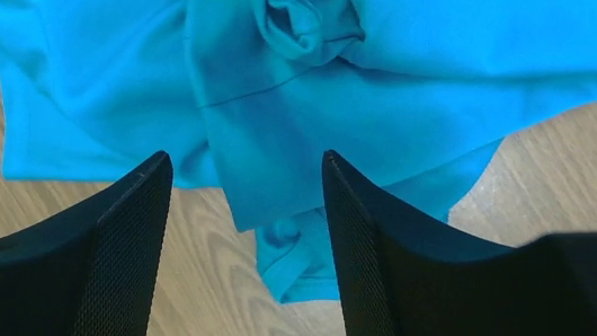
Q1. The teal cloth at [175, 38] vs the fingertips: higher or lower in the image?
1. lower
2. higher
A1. 2

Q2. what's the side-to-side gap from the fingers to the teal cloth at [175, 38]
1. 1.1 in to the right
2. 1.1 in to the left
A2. 2

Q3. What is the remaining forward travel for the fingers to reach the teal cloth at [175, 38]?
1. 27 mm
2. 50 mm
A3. 2

